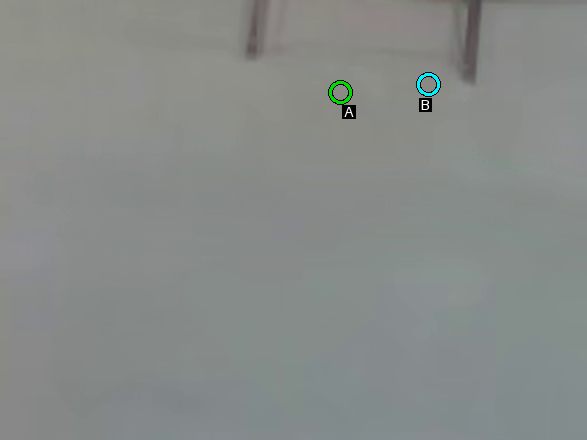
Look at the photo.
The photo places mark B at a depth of 53.7 cm.
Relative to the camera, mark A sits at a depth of 53.7 cm.
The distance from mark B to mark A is 3.4 cm.
